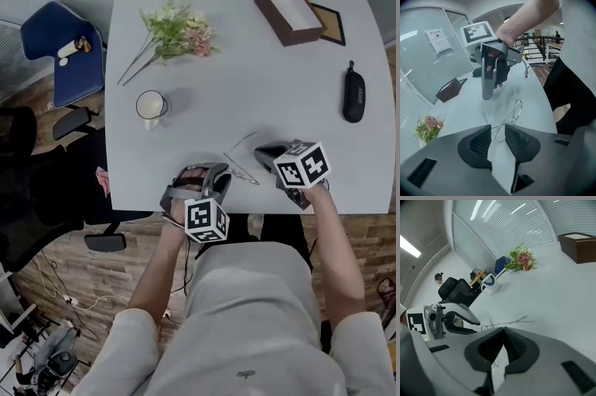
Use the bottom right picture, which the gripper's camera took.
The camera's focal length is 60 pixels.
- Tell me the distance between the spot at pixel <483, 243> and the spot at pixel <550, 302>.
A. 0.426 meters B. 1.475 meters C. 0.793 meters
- B
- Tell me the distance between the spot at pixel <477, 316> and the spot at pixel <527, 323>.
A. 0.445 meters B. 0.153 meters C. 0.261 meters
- C
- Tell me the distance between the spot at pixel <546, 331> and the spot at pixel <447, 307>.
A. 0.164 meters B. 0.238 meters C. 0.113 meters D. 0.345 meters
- B
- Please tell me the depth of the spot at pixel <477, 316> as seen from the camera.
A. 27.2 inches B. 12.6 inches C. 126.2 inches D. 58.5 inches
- B
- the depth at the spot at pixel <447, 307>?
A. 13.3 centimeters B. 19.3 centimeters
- A
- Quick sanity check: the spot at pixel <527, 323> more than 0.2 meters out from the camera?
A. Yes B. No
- B
